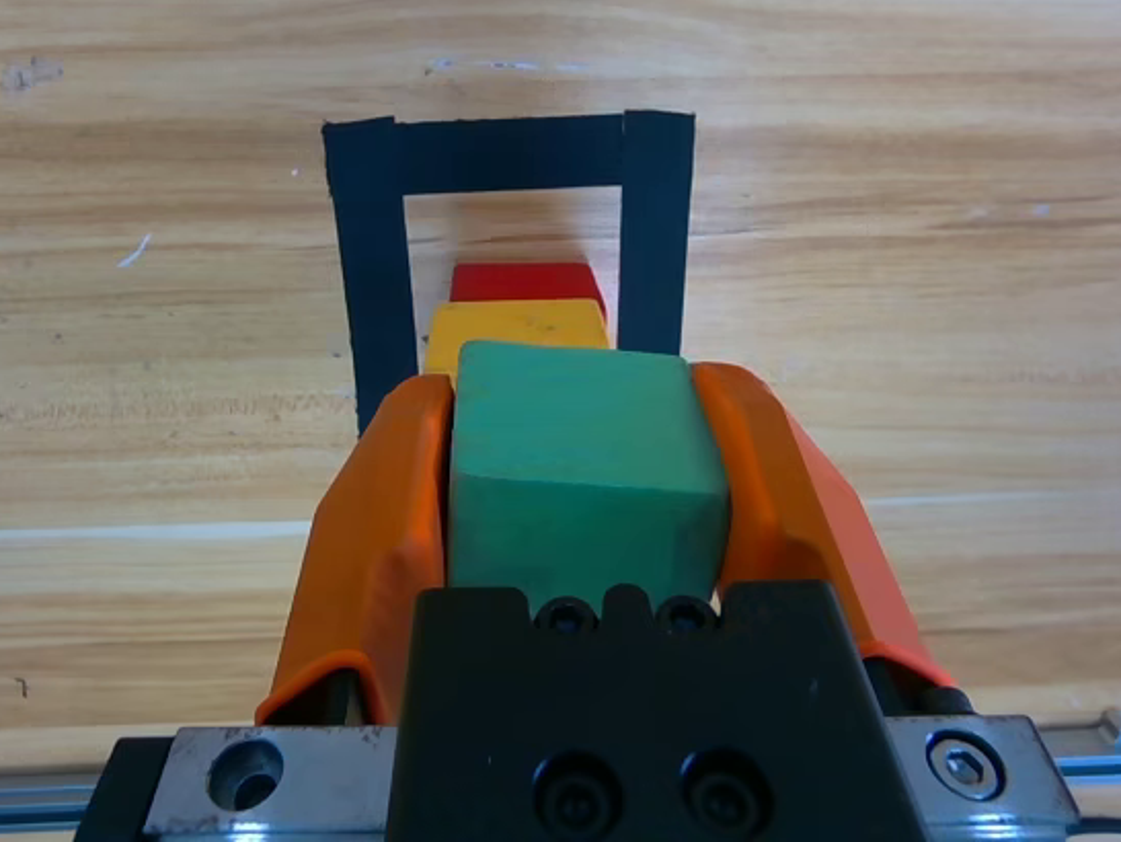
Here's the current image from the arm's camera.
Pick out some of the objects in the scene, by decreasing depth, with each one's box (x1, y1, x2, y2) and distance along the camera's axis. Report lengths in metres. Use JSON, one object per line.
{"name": "red block", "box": [450, 263, 606, 318], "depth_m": 0.226}
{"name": "yellow block", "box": [425, 300, 610, 386], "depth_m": 0.181}

